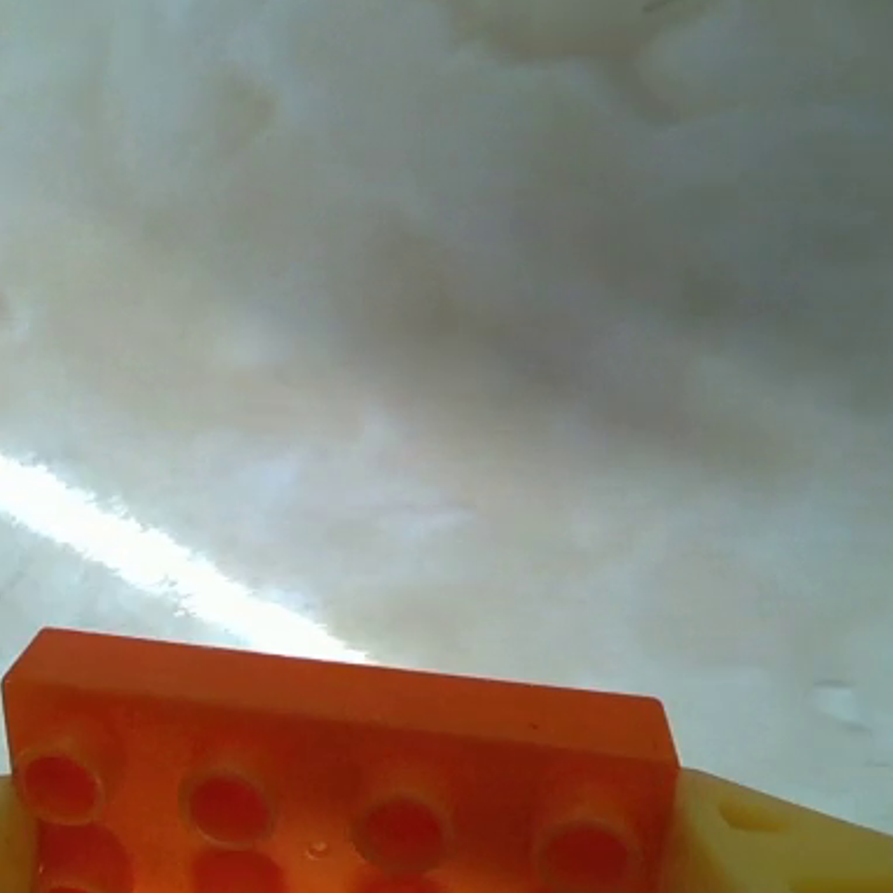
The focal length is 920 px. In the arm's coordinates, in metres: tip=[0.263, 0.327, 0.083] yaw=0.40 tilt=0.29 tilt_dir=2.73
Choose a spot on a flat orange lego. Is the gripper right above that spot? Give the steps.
Flat orange lego: pixel (337, 819)
Going straight down, the gripper lands at: (333, 825)
Gap right in the image: about 0.002 m
Gap up in the image: about 0.006 m
Image right, in the arm's axes = (cos(yaw), sin(yaw)) = (cos(0.40), sin(0.40)) = (0.921, 0.389)
Image up, in the arm's axes = (-sin(yaw), cos(yaw)) = (-0.389, 0.921)
Move = gap right * image right + gap up * image up = 0.002 * (0.921, 0.389) + 0.006 * (-0.389, 0.921) = (0.000, 0.006) m
Target = tip + move = (0.263, 0.327) + (0.000, 0.006) = (0.263, 0.333) m
Distance to move = sqrt(0.000^2 + 0.006^2) = 0.006 m
Lined up (within 0.02 m)? 0.006 < 0.02, so yes
